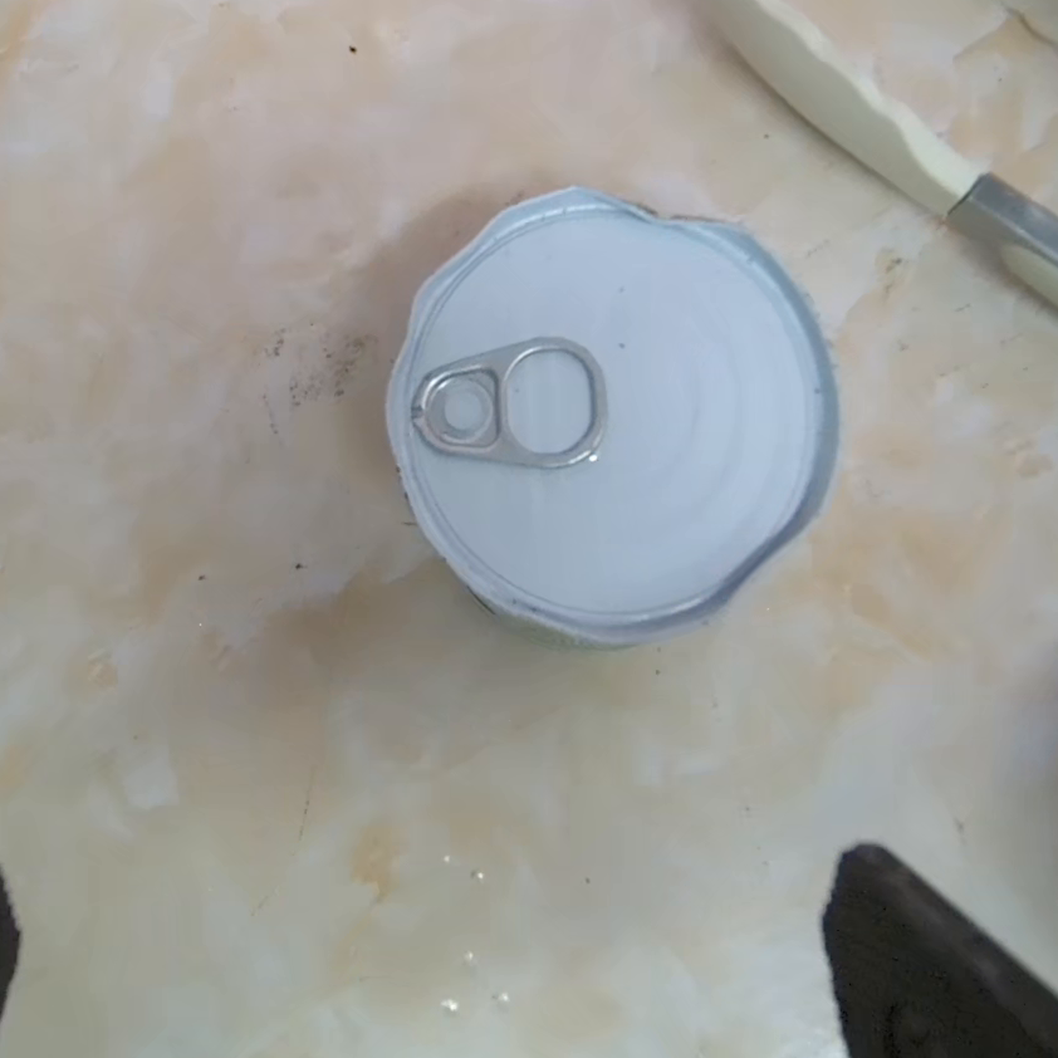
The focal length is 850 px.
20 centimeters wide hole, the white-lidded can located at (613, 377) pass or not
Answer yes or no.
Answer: Yes
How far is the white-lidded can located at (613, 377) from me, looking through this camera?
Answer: 15 centimeters
